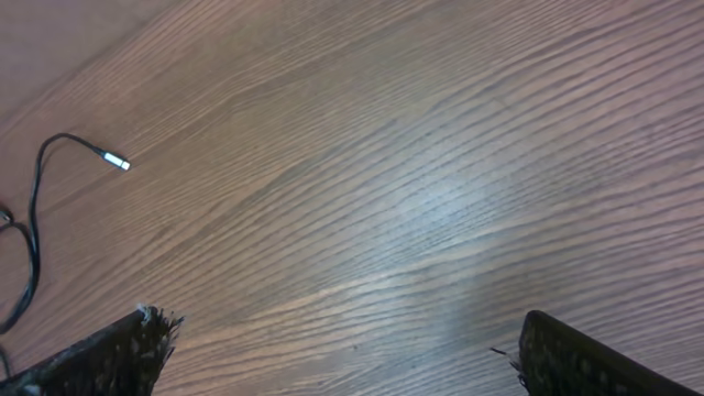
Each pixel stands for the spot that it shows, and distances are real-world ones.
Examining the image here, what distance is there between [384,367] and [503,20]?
1.019 feet

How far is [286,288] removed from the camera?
332 mm

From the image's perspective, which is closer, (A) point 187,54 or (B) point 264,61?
(B) point 264,61

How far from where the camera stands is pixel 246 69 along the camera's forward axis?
380 mm

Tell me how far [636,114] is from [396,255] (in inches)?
8.30

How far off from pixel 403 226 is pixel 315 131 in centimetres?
12.4

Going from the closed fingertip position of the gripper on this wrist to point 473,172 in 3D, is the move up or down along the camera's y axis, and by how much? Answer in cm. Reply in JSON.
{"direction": "up", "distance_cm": 5.5}

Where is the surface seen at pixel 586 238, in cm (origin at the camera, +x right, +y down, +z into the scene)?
(17.7, 3.1, 26.4)

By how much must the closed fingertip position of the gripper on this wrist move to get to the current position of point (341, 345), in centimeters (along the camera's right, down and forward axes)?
(-0.7, 9.5, 21.4)

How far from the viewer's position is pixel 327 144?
0.339 metres

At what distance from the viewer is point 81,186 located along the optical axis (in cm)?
43.3

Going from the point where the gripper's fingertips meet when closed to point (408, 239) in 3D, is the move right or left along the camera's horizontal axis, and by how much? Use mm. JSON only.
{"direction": "right", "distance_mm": 50}

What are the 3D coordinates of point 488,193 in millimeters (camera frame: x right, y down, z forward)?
(113, -2, 289)

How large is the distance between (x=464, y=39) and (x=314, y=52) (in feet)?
0.472

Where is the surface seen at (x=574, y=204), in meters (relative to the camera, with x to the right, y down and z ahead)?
(0.171, 0.006, 0.269)

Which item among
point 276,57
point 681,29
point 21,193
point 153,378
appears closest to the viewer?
point 153,378

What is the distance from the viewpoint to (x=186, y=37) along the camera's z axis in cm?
41.3

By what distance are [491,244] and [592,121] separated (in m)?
0.122

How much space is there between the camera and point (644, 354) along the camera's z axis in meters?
0.244

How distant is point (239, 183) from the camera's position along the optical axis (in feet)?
1.192

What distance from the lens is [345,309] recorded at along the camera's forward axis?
312 mm

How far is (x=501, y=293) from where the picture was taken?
0.276 metres

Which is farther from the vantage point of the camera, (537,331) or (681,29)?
(681,29)

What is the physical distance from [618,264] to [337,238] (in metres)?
0.216

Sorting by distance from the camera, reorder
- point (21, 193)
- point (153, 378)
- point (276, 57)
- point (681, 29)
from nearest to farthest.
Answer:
point (153, 378) → point (681, 29) → point (276, 57) → point (21, 193)

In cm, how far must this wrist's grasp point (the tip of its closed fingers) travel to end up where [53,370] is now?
6.1

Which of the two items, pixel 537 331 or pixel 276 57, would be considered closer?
pixel 537 331
